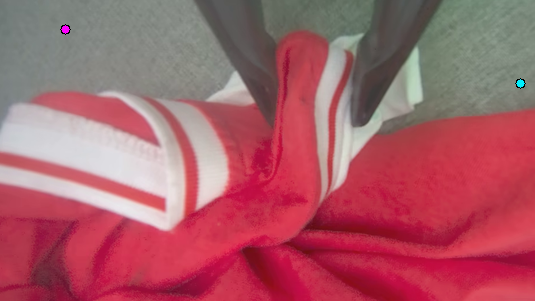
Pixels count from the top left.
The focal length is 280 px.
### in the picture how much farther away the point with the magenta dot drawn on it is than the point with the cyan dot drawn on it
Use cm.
6.2 cm farther.

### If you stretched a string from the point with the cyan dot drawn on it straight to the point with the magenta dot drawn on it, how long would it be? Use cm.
Somewhere around 19.3 cm.

